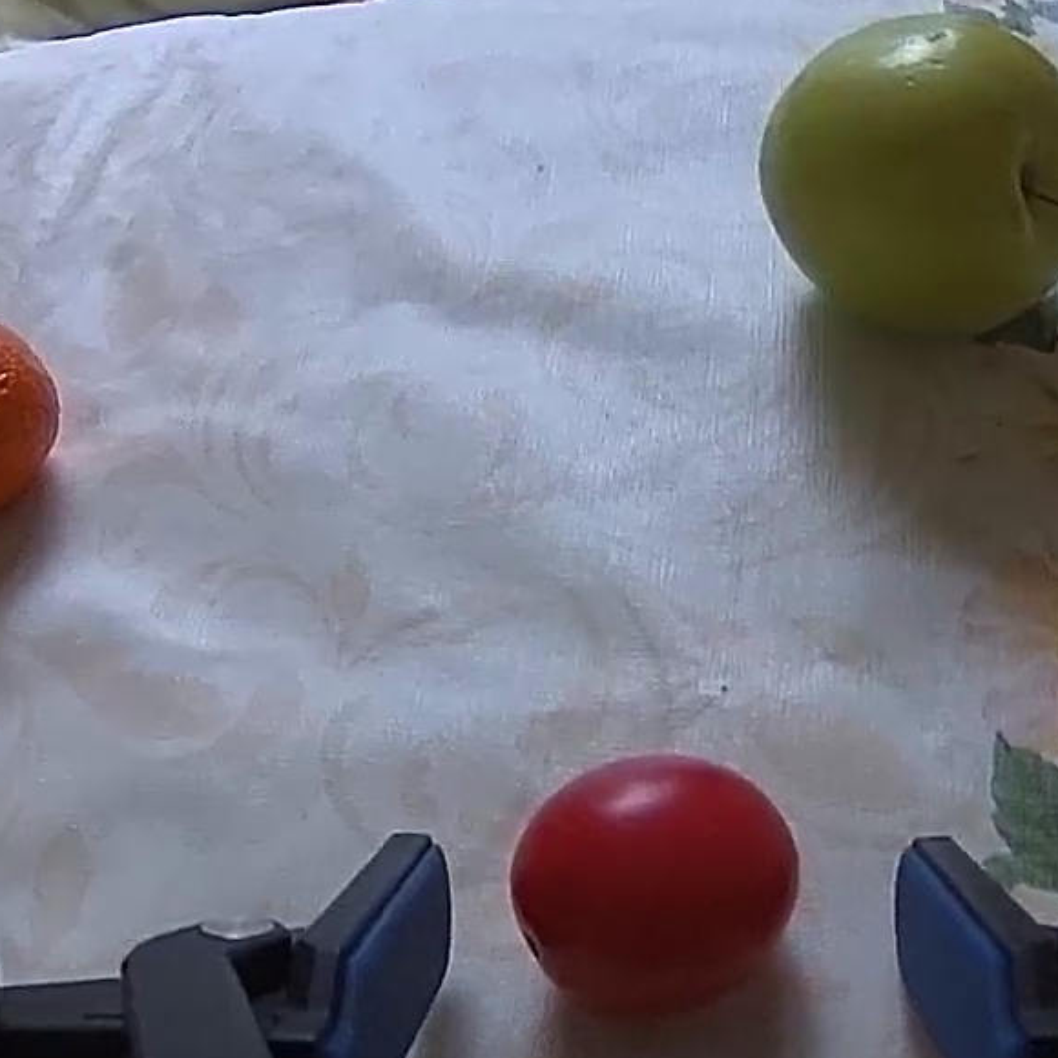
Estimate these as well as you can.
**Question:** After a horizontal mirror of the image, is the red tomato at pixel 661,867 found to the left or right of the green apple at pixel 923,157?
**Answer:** Right

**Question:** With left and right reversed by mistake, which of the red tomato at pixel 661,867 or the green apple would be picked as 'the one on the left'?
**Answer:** The green apple

